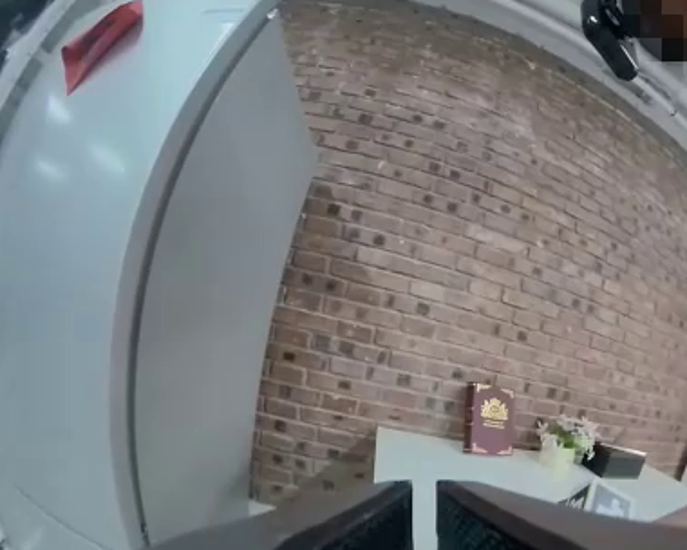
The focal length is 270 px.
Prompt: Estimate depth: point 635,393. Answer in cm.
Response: About 64.2 cm

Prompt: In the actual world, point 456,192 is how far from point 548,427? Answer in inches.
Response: About 34.5 in

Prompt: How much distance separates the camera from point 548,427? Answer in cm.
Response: About 62.9 cm

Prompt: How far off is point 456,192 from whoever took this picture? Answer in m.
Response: About 0.872 m

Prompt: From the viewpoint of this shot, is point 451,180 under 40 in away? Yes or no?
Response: Yes

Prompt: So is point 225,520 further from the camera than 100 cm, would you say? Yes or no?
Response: No

